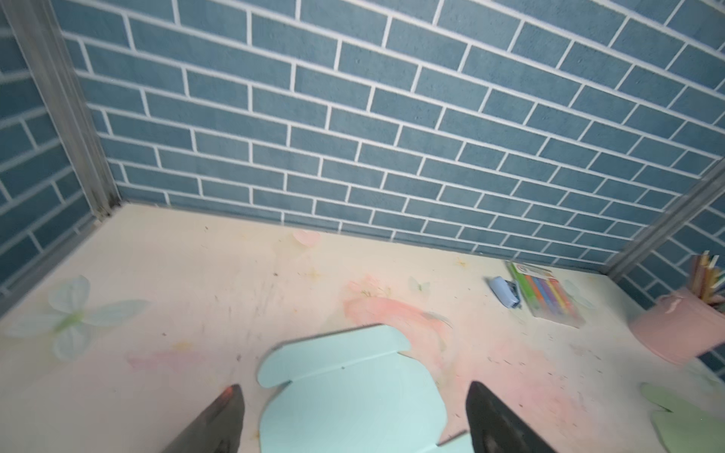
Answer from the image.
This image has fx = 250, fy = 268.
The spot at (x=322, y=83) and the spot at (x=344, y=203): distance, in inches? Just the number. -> 8.2
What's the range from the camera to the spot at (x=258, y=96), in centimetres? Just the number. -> 40.5
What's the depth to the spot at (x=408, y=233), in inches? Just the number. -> 23.4
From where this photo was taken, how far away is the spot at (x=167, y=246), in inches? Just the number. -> 15.9
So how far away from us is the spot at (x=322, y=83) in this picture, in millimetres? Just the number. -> 401
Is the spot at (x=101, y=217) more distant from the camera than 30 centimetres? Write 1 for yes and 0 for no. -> 1
